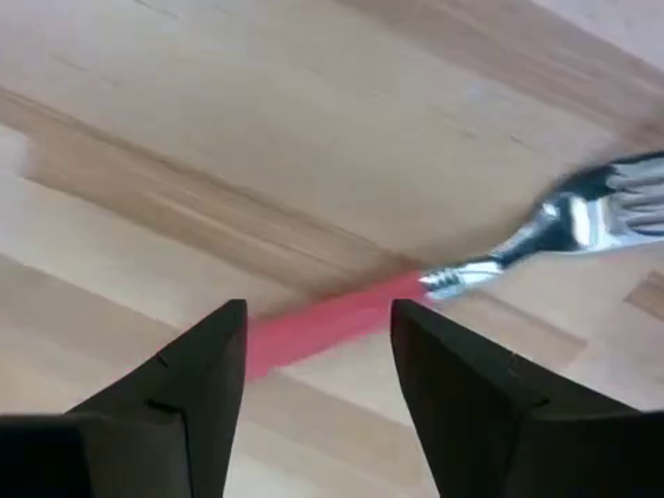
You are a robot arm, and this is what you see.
Which of pixel (145,393) and pixel (516,194) is at the greater distance from the camera?
pixel (516,194)
What depth does the camera see the red-handled fork seen at (566,220) at, in mm?
around 135 mm
What's farther from the viewpoint: pixel (143,300) or pixel (309,89)?
pixel (143,300)
